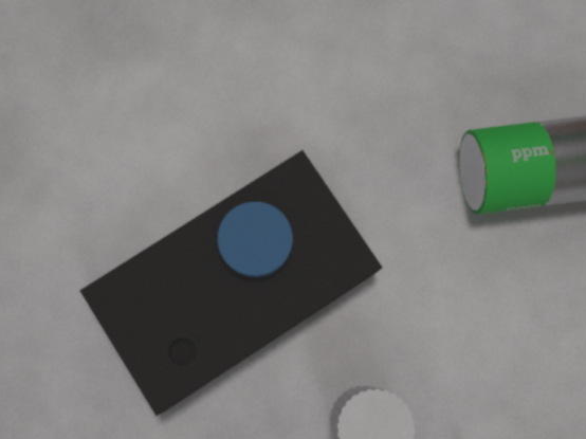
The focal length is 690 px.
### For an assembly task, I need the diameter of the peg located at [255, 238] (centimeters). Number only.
2.7

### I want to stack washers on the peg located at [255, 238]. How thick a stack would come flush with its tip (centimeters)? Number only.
0.8

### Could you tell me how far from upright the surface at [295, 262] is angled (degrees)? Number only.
90

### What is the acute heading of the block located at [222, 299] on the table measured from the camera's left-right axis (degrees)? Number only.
33

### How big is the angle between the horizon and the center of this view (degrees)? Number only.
78

